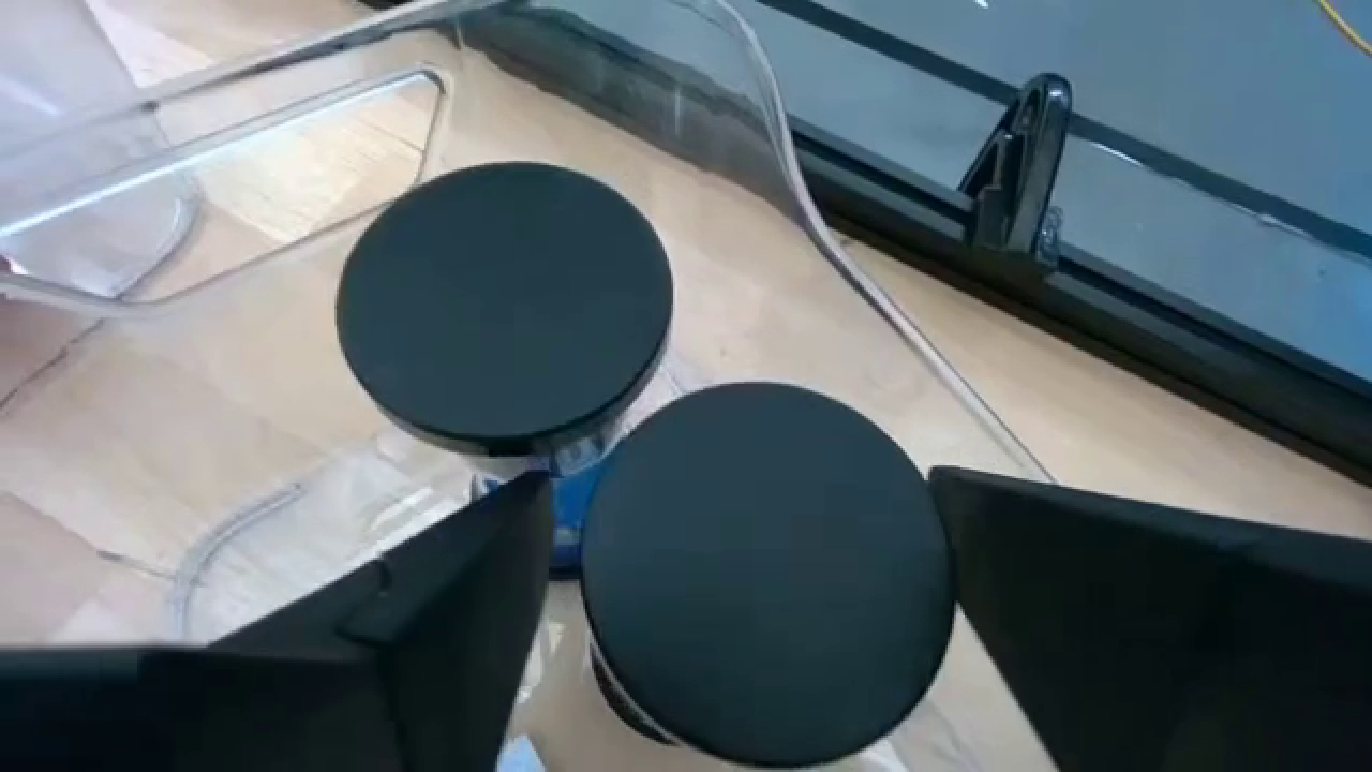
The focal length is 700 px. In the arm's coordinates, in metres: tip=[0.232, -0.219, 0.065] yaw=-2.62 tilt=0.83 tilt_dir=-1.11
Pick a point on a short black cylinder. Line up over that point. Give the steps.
Short black cylinder: at (764, 562)
Going straight down, the gripper lands at: (750, 503)
Error right in the image ~ -0.003 m
Error up in the image ~ -0.015 m
Image right, in the arm's axes = (cos(yaw), sin(yaw)) = (cos(-2.62), sin(-2.62)) = (-0.867, -0.498)
Image up, in the arm's axes = (-sin(yaw), cos(yaw)) = (0.498, -0.867)
Move = error right * image right + error up * image up = -0.003 * (-0.867, -0.498) + (-0.015) * (0.498, -0.867) = (-0.005, 0.014) m
Target = tip + move = (0.232, -0.219) + (-0.005, 0.014) = (0.227, -0.205) m
Length of the move = sqrt((-0.005)**2 + 0.014**2) = 0.015 m
Lined up already (within 0.02 m)? 0.015 < 0.02, so yes
